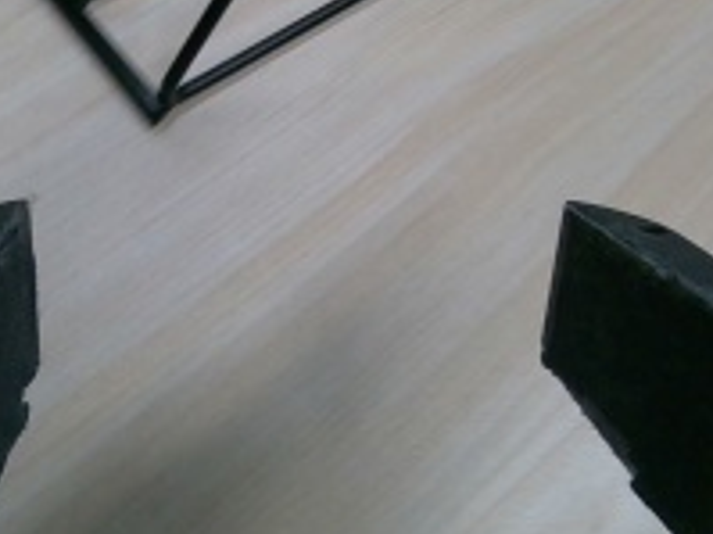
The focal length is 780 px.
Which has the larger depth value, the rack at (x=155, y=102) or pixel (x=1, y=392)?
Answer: the rack at (x=155, y=102)
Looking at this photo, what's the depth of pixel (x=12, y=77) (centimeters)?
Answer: 15.1 centimeters
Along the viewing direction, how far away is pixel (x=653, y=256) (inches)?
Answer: 3.5 inches
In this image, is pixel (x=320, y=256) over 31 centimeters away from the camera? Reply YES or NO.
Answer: NO
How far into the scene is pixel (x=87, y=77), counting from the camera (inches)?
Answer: 6.2 inches
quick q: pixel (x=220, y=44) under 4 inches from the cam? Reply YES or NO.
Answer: NO
